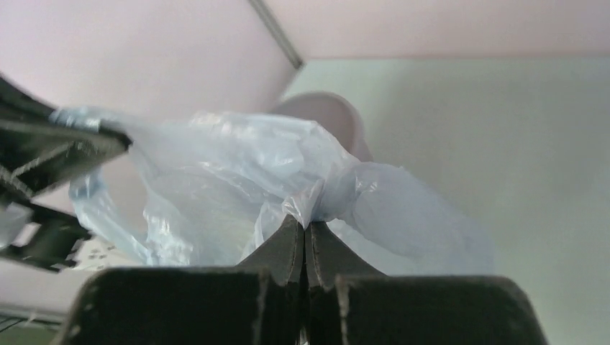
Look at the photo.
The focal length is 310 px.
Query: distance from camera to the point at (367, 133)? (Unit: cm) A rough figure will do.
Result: 78 cm.
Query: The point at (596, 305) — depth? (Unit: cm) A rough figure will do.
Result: 42 cm.
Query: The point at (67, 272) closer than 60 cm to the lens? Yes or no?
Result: No.
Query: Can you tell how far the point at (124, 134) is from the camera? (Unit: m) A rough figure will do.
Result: 0.25 m.
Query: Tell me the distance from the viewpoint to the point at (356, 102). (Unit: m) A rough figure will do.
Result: 0.85 m.
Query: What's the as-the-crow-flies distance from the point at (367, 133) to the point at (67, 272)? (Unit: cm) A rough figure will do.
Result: 82 cm.
